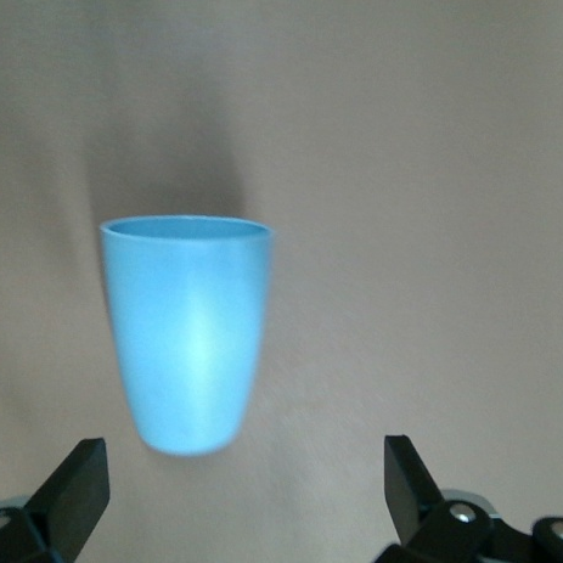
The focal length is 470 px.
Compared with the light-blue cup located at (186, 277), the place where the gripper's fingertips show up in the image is lower.
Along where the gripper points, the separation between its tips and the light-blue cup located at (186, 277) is 0.041 m.
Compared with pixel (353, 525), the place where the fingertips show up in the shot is higher.
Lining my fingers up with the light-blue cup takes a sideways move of 0.027 m left.
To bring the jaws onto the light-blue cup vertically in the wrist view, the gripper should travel 0.053 m up.
